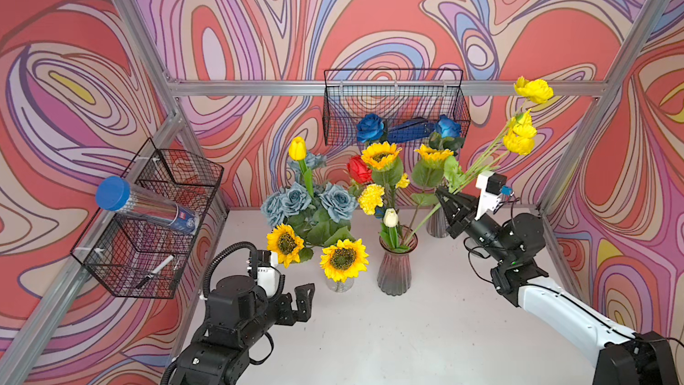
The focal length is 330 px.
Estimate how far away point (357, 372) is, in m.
0.856
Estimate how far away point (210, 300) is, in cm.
48.8
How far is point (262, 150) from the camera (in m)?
1.075
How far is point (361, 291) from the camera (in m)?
1.005
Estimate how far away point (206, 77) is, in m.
0.899
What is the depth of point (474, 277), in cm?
67.4
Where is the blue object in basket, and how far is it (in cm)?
(417, 128), 91.7 cm
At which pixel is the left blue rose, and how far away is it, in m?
(370, 127), 0.755 m
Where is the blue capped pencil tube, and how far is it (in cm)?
(120, 195), 62.4 cm
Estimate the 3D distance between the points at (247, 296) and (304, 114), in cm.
66.6
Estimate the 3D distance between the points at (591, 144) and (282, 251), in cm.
95.6
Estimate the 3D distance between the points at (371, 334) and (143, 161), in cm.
71.8
